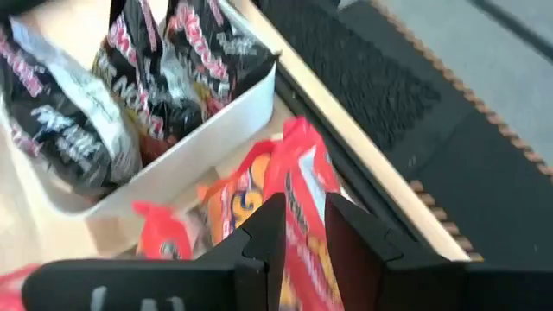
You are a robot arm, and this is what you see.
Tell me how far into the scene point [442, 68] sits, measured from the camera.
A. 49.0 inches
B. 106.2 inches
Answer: A.
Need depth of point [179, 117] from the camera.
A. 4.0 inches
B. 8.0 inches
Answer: B.
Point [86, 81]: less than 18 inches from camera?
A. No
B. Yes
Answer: B.
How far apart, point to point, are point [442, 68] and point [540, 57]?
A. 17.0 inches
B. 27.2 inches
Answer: A.
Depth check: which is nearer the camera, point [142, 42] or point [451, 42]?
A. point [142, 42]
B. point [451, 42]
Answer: A.
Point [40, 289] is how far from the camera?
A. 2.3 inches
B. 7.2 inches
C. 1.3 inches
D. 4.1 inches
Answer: C.
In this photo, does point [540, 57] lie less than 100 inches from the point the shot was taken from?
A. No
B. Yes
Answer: B.
